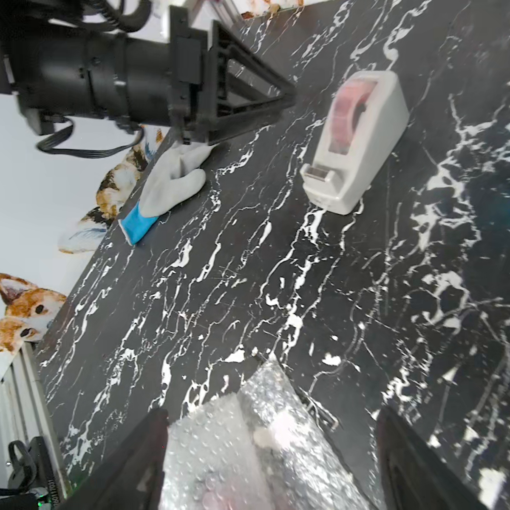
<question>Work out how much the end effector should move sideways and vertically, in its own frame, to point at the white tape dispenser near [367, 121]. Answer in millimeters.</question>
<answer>Right by 80 mm and up by 76 mm</answer>
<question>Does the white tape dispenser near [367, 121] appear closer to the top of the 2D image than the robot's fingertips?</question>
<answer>Yes</answer>
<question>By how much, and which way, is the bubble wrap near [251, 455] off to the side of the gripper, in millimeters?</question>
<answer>Left by 18 mm</answer>
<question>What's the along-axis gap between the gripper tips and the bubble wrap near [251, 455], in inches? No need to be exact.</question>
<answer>3 in</answer>
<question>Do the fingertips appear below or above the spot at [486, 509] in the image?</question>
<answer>Above</answer>
